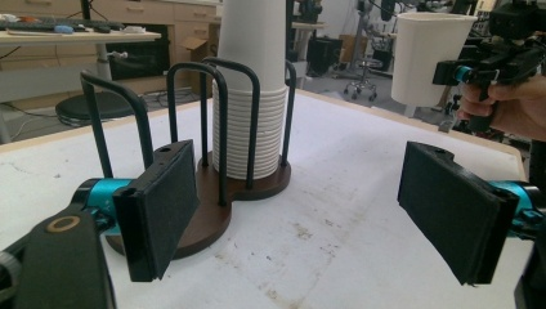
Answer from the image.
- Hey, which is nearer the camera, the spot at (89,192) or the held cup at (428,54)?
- the spot at (89,192)
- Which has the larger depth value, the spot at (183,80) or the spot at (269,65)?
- the spot at (183,80)
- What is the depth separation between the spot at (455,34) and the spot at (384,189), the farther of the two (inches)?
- about 2.2 in
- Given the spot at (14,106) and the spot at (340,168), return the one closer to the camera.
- the spot at (340,168)
